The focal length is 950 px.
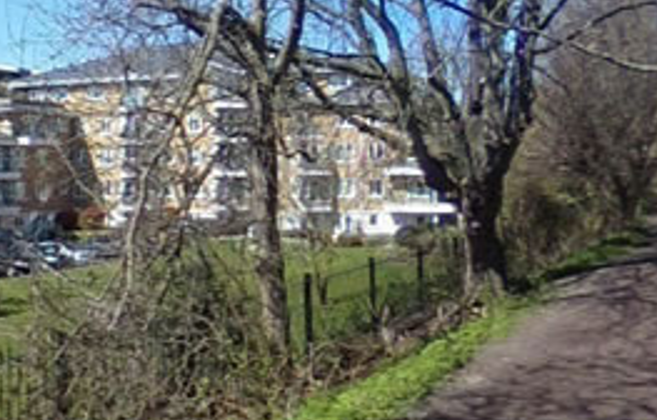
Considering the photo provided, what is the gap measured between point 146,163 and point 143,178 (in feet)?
1.60

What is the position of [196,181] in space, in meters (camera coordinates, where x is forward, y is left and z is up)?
(8.68, 1.23, 0.26)

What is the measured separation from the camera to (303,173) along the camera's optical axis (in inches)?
671

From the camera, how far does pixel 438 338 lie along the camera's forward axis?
13108 mm

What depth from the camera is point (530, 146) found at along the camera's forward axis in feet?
100

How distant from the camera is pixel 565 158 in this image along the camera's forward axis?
3076 centimetres

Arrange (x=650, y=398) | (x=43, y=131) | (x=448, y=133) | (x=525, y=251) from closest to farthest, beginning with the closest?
(x=650, y=398)
(x=43, y=131)
(x=448, y=133)
(x=525, y=251)

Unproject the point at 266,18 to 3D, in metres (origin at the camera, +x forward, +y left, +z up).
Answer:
(11.57, 0.78, 2.32)

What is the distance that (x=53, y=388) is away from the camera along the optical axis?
7.75 meters

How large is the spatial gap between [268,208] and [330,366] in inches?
80.0

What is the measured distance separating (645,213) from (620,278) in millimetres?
34567

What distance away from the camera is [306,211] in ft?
48.5

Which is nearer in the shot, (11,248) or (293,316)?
(11,248)

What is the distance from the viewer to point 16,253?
9.39 metres

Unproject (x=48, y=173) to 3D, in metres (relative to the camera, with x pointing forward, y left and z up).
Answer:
(16.99, 5.15, 0.67)

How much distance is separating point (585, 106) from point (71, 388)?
78.6ft

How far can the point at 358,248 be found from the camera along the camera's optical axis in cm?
2627

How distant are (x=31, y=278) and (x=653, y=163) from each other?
35115mm

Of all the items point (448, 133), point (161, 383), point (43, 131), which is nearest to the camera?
point (161, 383)

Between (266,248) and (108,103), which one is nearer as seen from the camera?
(266,248)

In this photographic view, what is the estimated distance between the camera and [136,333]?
7.52m

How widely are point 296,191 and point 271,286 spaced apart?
578cm

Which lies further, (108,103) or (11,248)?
(108,103)
